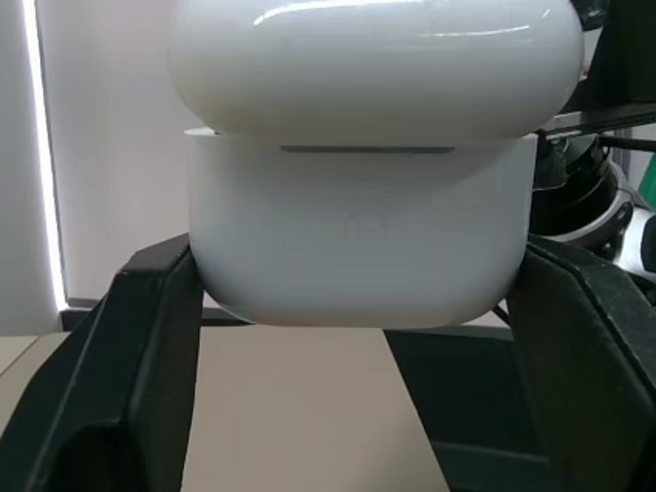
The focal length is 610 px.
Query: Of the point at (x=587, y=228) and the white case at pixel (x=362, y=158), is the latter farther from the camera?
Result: no
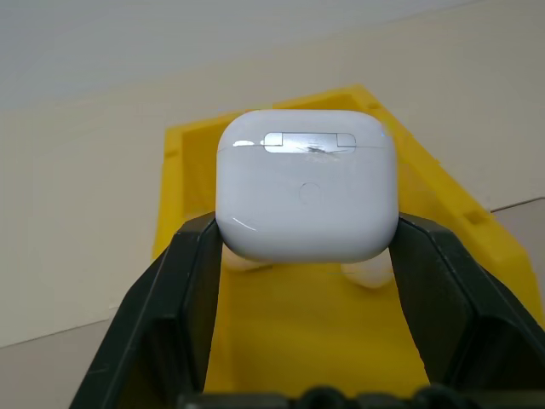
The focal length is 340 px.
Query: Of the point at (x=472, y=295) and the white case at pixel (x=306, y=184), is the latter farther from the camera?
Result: yes
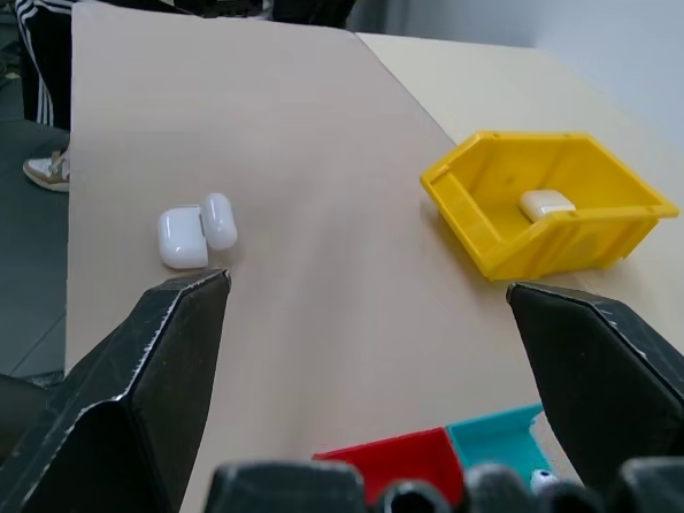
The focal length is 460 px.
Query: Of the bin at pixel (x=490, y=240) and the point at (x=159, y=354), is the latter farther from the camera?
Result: no
